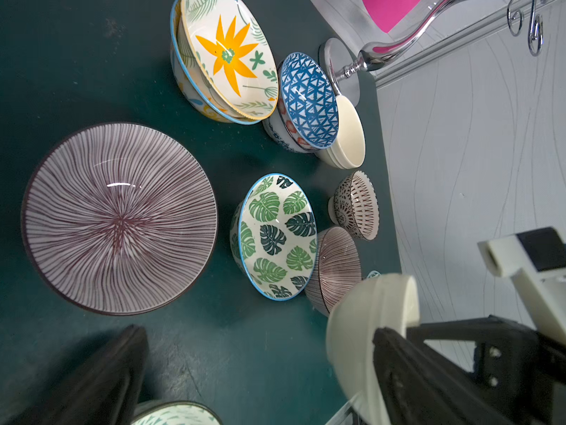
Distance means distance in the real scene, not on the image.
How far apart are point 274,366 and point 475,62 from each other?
81.5 cm

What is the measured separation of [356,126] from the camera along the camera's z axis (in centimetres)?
42.2

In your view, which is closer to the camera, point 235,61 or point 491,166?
point 235,61

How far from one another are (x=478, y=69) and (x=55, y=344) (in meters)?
0.92

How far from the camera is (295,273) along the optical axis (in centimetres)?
27.1

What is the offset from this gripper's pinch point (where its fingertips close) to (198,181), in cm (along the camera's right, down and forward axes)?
(-5.9, -7.1, 8.6)

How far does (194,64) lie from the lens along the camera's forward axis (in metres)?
0.18

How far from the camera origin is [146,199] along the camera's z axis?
18.1 cm

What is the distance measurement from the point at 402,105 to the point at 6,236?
0.88 meters

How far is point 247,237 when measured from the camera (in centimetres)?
26.5

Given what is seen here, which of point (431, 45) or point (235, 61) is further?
point (431, 45)

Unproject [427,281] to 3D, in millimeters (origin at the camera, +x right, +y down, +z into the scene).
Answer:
(385, 173, 690)

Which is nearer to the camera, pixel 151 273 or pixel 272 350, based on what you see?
pixel 151 273

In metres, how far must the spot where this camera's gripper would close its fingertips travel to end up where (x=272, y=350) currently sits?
0.22

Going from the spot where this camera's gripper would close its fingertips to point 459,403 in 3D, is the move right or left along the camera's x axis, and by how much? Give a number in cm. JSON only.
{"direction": "right", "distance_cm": 5.2}

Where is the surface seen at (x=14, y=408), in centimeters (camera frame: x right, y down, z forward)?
(-15.7, 10.7, 12.6)

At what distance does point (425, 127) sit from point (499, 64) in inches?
7.35

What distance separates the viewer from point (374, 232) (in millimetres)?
428

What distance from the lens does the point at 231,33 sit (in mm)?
245

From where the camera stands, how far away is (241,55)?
259 mm

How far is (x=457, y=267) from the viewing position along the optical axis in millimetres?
652

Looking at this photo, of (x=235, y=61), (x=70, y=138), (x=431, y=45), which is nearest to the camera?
(x=70, y=138)

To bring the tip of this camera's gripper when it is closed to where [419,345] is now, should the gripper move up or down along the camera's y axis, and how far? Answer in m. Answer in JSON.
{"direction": "down", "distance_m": 0.055}

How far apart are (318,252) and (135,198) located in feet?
0.65

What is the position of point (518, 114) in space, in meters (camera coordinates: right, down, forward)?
(0.536, -0.210, 0.595)

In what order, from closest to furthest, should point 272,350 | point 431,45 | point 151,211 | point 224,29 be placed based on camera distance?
point 151,211
point 224,29
point 272,350
point 431,45
